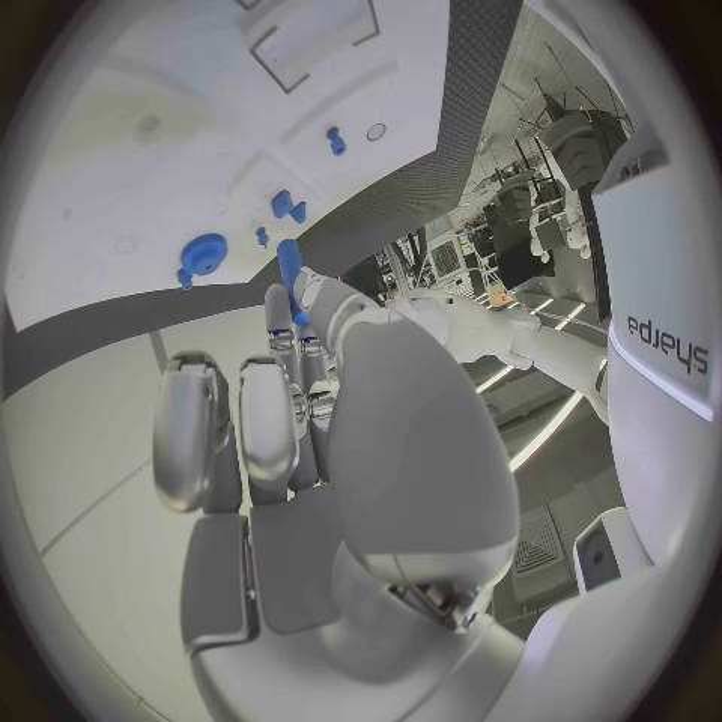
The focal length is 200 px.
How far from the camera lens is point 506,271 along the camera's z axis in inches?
89.93

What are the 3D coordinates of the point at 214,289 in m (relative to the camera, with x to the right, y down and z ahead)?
(-0.258, -0.104, 0.317)

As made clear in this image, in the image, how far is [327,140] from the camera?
152mm

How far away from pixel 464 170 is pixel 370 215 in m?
0.21

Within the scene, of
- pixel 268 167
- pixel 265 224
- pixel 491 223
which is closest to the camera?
pixel 268 167

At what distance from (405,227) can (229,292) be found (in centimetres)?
47.2

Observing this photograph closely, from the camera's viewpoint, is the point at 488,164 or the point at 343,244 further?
the point at 488,164

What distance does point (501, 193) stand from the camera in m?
1.42

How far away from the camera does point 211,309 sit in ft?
1.25

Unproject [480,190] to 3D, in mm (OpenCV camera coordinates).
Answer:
(1478, -1594, 1800)

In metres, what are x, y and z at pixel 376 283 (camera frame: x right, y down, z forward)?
(0.183, -0.502, 1.622)

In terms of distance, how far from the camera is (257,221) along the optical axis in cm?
21.9

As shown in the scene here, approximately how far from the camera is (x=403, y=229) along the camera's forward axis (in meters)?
0.53

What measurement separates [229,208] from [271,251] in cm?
14.5

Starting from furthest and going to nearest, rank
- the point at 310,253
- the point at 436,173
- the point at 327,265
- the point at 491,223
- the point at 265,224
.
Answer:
the point at 491,223, the point at 327,265, the point at 310,253, the point at 436,173, the point at 265,224

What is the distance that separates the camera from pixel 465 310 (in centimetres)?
35.3

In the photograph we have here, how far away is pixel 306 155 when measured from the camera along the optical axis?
0.16m

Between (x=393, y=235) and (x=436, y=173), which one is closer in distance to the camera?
(x=436, y=173)

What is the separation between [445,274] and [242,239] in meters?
2.67

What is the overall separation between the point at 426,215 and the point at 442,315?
30.0 centimetres

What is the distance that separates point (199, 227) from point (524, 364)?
1.992 feet

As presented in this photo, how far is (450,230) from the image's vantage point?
2.12 meters

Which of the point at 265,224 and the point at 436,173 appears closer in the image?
the point at 265,224
